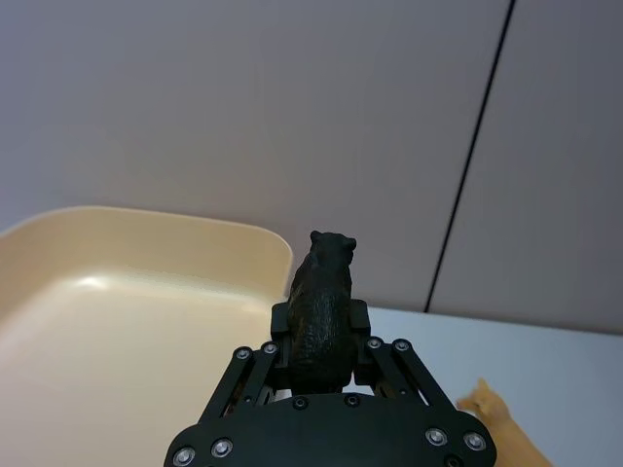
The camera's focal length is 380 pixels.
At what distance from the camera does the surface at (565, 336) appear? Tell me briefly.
0.397 meters, roughly.
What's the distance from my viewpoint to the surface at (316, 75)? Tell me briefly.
It's 0.309 meters away.
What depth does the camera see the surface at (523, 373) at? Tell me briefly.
0.353 meters.
